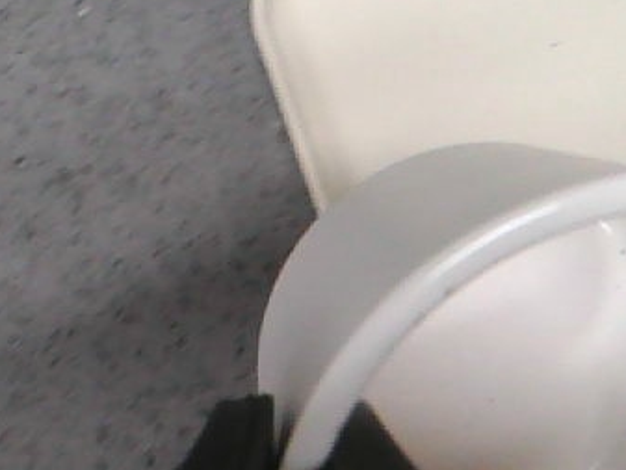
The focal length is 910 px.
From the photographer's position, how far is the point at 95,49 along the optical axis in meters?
0.331

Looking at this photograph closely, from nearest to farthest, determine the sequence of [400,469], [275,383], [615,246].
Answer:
1. [400,469]
2. [275,383]
3. [615,246]

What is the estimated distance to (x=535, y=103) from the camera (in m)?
0.323

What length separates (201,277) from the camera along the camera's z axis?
313 mm

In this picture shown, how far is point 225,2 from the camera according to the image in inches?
13.18

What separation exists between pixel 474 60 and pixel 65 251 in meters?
0.159

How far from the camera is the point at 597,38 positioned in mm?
328

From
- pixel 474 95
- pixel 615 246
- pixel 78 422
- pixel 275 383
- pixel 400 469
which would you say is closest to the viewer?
pixel 400 469

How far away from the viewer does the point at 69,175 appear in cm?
32.1

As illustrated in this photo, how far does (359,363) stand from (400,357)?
86 mm

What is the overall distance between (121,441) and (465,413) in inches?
6.06

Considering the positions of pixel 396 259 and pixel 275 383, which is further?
pixel 275 383

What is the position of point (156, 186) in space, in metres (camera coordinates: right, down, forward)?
(-0.055, -0.017, 0.320)

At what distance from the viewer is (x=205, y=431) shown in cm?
10.7

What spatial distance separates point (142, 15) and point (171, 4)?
0.012 metres

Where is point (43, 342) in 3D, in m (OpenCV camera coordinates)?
(-0.092, 0.037, 0.309)

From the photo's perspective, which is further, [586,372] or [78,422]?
[78,422]

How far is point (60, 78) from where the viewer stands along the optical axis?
1.079 ft

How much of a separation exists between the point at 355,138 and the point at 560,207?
0.230 m

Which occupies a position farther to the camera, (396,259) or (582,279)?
(582,279)

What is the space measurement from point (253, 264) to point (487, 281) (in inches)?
5.64

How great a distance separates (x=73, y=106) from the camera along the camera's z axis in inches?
12.85

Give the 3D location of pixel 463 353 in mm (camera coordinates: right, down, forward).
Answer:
(30, 24, 183)
